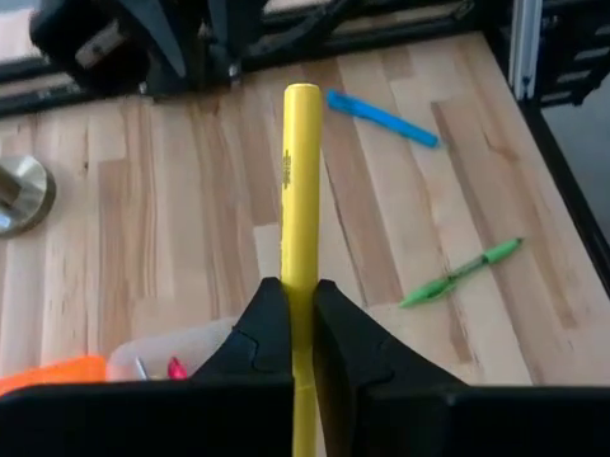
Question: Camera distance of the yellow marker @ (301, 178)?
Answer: The camera is 10.0 cm from the yellow marker @ (301, 178).

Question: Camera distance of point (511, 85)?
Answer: The camera is 49.1 cm from point (511, 85).

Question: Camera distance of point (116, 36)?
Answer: The camera is 24.1 cm from point (116, 36).

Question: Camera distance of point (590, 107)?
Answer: The camera is 129.0 cm from point (590, 107).

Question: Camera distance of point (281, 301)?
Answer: The camera is 9.2 cm from point (281, 301).

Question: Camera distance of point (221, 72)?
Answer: The camera is 47.7 cm from point (221, 72).

